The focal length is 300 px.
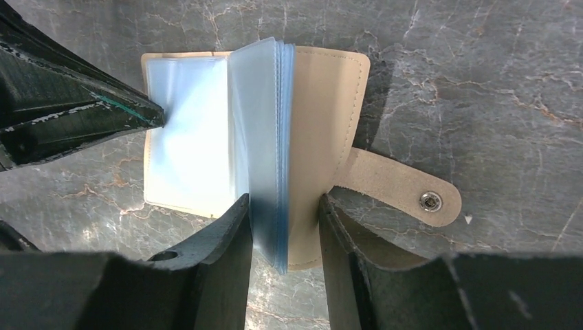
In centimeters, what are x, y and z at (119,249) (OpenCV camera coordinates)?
(-14.7, 7.3, 25.6)

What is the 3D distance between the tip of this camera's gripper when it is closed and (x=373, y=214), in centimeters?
4.5

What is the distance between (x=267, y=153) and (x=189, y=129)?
0.077 meters

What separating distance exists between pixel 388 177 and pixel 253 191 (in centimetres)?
6.7

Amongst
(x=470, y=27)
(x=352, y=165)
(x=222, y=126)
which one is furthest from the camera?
(x=222, y=126)

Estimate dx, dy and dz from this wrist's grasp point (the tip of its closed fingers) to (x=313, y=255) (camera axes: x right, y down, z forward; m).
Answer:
(0.014, 0.031, 0.008)

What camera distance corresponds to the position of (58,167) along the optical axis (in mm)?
274

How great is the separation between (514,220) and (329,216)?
8.3cm

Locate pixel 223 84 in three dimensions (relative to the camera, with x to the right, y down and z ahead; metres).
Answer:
(-0.039, -0.048, 0.174)

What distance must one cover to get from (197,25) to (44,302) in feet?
0.587

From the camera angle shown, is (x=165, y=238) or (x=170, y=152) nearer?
(x=170, y=152)

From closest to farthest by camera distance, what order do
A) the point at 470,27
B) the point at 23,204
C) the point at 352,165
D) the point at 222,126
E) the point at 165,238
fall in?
the point at 470,27 < the point at 352,165 < the point at 222,126 < the point at 165,238 < the point at 23,204

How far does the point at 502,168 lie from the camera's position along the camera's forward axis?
0.125 m

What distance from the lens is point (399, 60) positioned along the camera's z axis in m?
0.134

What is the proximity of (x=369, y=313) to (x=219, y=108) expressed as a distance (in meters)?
0.146

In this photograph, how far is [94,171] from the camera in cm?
25.1

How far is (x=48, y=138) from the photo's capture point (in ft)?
0.527

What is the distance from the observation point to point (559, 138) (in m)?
0.115

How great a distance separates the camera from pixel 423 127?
135 millimetres

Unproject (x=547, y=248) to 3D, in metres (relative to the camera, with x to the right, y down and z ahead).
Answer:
(0.108, 0.034, 0.123)

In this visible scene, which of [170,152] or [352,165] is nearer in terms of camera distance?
[352,165]

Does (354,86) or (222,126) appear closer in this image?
(354,86)

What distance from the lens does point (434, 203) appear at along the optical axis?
13.6 cm

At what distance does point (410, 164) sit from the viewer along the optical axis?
0.140 meters

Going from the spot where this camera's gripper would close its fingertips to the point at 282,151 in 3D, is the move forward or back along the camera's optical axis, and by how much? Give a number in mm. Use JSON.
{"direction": "back", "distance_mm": 19}

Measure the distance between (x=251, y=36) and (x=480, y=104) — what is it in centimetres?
11.8

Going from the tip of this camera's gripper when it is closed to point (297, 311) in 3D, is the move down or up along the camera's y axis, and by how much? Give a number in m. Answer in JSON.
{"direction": "down", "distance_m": 0.074}
